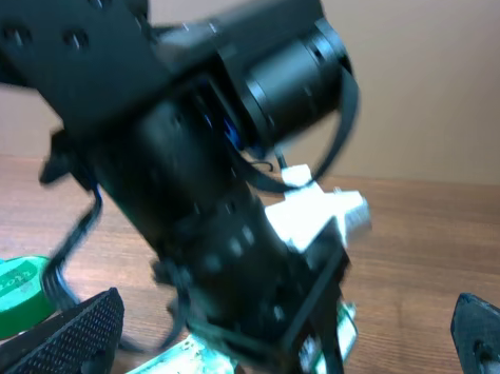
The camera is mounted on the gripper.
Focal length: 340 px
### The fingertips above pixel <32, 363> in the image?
Yes.

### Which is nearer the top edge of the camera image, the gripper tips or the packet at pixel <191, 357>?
The gripper tips are nearer the top of the camera image than the packet at pixel <191, 357>.

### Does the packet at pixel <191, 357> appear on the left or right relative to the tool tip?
The packet at pixel <191, 357>? left.

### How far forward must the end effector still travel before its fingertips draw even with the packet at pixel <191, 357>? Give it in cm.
Estimated 11.0 cm.

